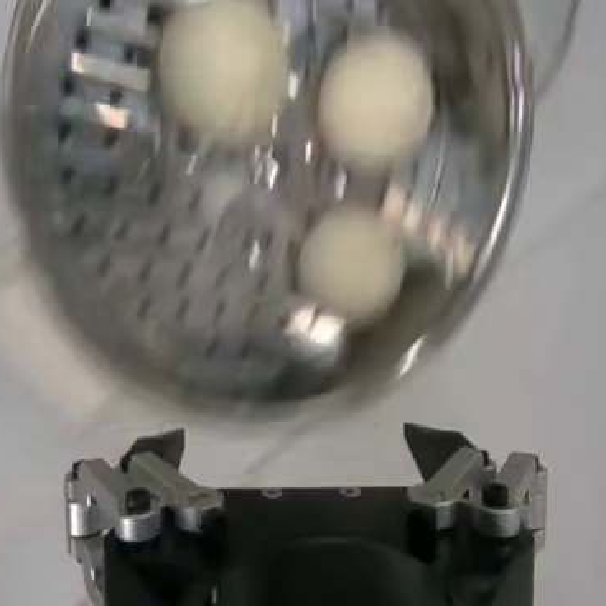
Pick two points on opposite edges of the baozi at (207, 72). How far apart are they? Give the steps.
Real span: about 6.6 cm
Endpoints: (158, 72), (285, 72)
Span in the image = 285 - 158 = 127 px
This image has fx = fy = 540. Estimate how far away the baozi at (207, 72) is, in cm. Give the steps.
Depth = focal length * real span / span in the image = 540 * 6.6 / 127 = 28.1 cm
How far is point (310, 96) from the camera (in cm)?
33.9
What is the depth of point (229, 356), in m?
0.37
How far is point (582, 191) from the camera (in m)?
0.69
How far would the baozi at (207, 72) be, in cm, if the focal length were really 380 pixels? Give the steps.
Depth = focal length * real span / span in the image = 380 * 6.6 / 127 = 19.7 cm
